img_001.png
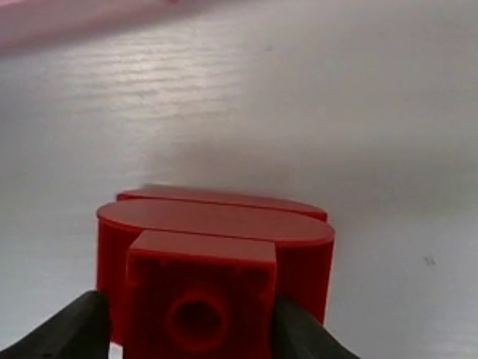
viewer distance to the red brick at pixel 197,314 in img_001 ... 13.5 cm
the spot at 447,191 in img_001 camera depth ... 20.6 cm
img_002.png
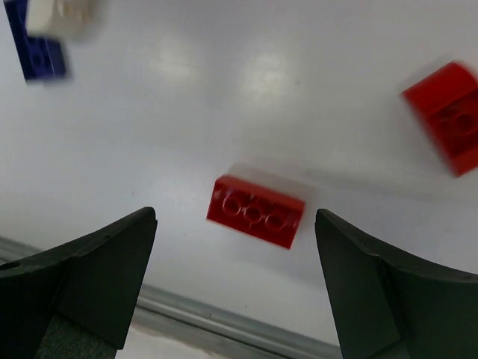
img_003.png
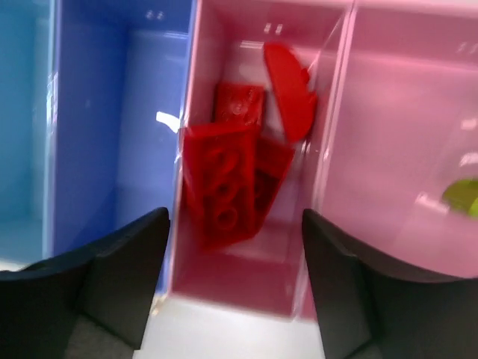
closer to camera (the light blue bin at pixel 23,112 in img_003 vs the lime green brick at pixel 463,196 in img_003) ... the lime green brick
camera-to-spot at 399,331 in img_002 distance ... 6.7 cm
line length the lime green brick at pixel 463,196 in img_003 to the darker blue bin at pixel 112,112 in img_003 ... 24.7 cm
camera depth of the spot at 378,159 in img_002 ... 19.4 cm
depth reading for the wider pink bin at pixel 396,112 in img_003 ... 20.3 cm
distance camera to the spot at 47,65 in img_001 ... 20.5 cm
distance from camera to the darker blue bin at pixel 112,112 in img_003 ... 21.1 cm
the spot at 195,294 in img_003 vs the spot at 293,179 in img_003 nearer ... the spot at 195,294 in img_003
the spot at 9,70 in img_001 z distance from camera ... 20.6 cm
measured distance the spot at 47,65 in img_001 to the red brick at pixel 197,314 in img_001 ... 11.0 cm
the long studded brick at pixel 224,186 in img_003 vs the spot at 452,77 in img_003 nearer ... the long studded brick at pixel 224,186 in img_003
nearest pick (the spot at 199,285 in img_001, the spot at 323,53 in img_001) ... the spot at 199,285 in img_001
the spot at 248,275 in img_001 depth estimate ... 13.2 cm
